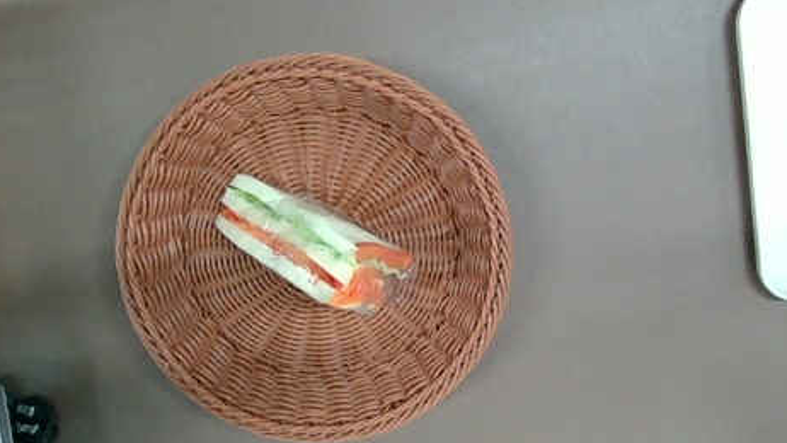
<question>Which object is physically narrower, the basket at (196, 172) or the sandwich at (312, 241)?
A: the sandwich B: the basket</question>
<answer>A</answer>
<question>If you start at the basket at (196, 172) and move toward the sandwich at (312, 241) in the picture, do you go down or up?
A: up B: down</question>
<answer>B</answer>
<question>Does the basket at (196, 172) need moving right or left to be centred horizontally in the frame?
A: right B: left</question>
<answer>A</answer>
